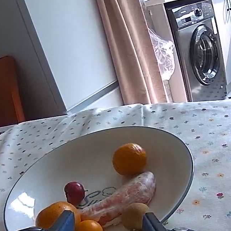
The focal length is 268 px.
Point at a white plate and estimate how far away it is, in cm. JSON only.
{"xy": [35, 185], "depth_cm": 32.4}
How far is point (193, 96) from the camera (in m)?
1.69
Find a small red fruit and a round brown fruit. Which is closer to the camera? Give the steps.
Small red fruit: pixel (73, 191), depth ≈ 29.3 cm
Round brown fruit: pixel (135, 216), depth ≈ 22.8 cm
Comparison: 22.8 < 29.3
Closer: round brown fruit
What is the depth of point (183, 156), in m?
0.27
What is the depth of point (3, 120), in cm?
112.1
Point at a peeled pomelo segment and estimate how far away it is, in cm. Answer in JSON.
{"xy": [125, 200], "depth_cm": 25.1}
